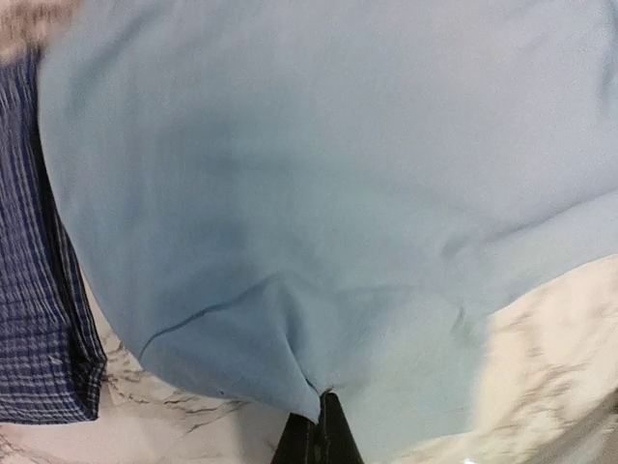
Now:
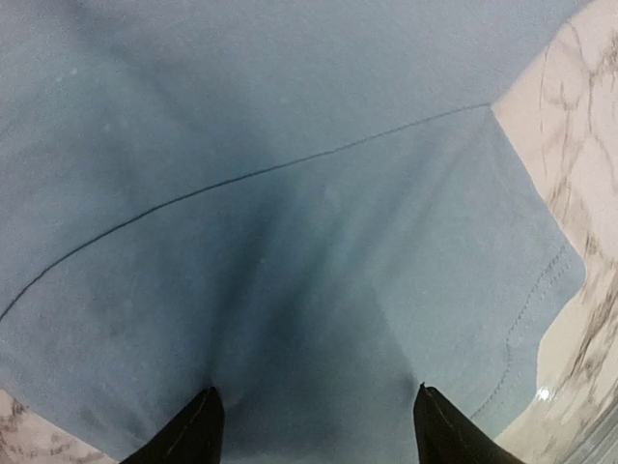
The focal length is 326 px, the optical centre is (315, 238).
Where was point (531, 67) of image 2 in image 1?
[533, 241]
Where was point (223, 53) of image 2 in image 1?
[385, 200]
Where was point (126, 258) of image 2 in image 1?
[299, 298]
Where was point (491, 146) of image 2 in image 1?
[492, 286]
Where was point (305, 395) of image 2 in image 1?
[362, 392]
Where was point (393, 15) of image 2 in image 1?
[472, 200]
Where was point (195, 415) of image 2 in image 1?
on the gripper
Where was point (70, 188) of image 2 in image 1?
[275, 245]
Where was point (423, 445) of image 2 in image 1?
on the gripper
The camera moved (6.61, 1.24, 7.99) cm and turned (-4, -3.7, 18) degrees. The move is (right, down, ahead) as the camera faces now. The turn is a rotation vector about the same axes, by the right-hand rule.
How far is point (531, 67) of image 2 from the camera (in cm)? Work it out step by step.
In image 1: (533, 241)
Lens distortion: too large to triangulate
Depth: about 10.5 cm
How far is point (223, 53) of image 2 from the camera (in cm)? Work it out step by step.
In image 1: (385, 200)
Lens distortion: too large to triangulate
Depth: about 8.6 cm
